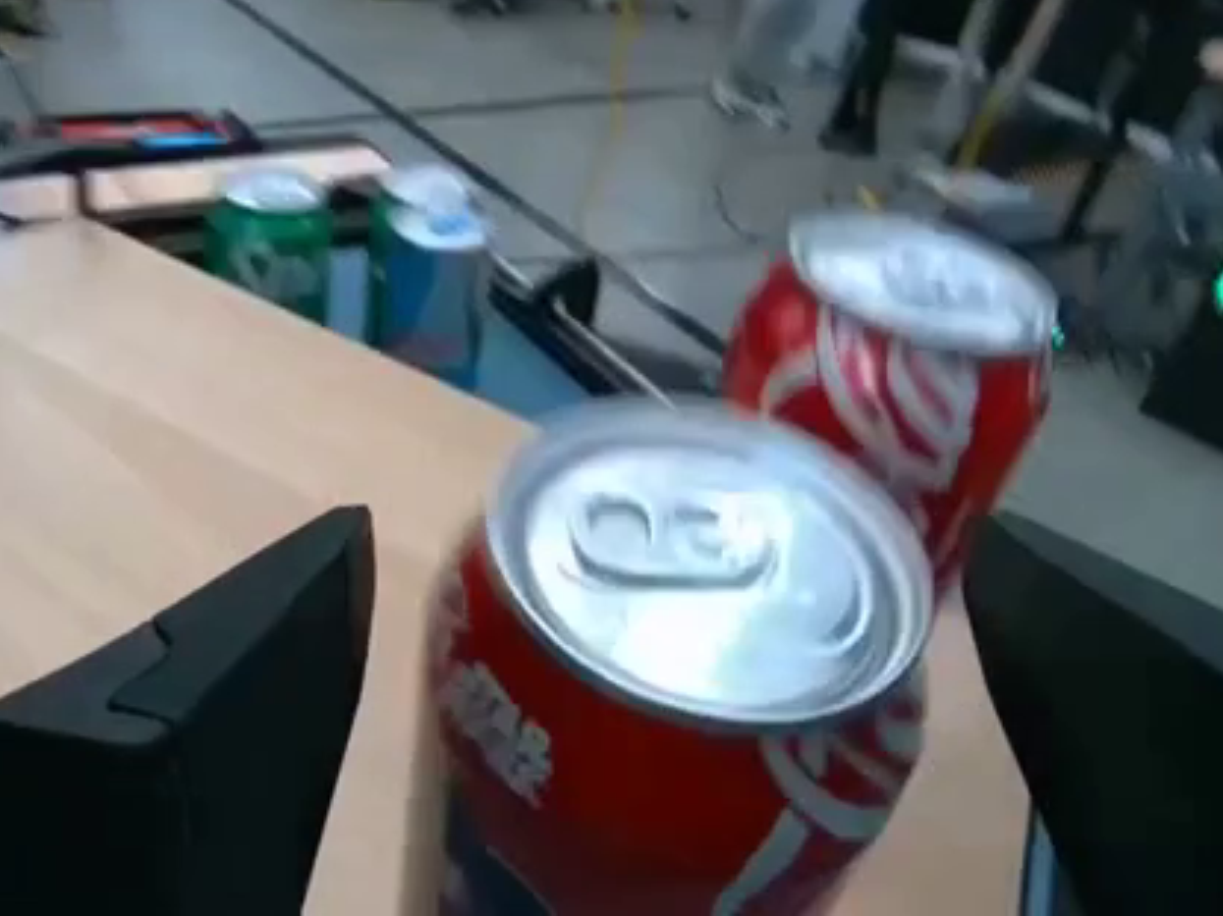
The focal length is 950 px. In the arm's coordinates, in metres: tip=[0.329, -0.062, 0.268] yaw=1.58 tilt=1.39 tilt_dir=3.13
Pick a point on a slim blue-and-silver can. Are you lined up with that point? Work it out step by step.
Slim blue-and-silver can: at (425, 222)
Going straight down, the gripper lands at: (676, 565)
Offset right in the image ≈ -0.081 m
Offset up in the image ≈ 0.383 m
Image right, in the arm's axes = (cos(yaw), sin(yaw)) = (cos(1.58), sin(1.58)) = (-0.009, 1.000)
Image up, in the arm's axes = (-sin(yaw), cos(yaw)) = (-1.000, -0.009)
Move = offset right · image right + offset up · image up = -0.081 · (-0.009, 1.000) + 0.383 · (-1.000, -0.009) = (-0.382, -0.084) m
Target = tip + move = (0.329, -0.062) + (-0.382, -0.084) = (-0.053, -0.146) m
Distance to move = √((-0.382)² + (-0.084)²) = 0.391 m
Lined up (within 0.02 m)? 0.391 ≥ 0.02, so no
